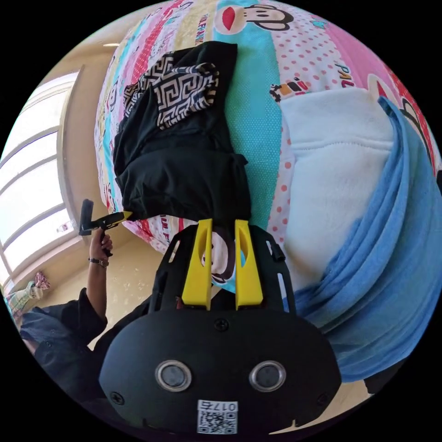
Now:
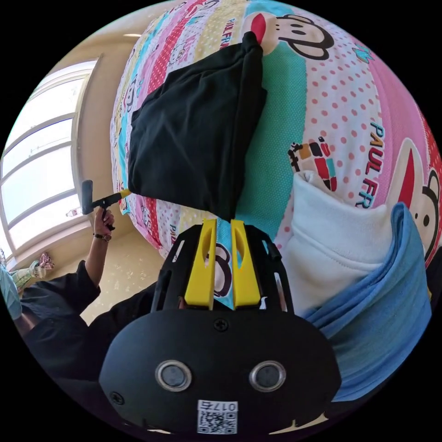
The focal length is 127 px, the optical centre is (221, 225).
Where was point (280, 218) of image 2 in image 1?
[277, 152]
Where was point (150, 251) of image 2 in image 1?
[146, 258]
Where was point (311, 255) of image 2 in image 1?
[324, 153]
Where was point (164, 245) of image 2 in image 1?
[155, 235]
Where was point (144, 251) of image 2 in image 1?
[140, 259]
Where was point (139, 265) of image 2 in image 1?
[136, 275]
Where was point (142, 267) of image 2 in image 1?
[139, 276]
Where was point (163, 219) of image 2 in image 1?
hidden
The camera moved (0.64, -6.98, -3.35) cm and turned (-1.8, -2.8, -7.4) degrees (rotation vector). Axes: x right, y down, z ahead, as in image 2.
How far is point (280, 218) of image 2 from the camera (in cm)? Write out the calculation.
In image 1: (277, 152)
Lens distortion: too large to triangulate
Depth by eye ≈ 15.3 cm
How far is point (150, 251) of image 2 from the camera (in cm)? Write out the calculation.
In image 1: (146, 258)
Lens distortion: too large to triangulate
Depth by eye ≈ 130.7 cm
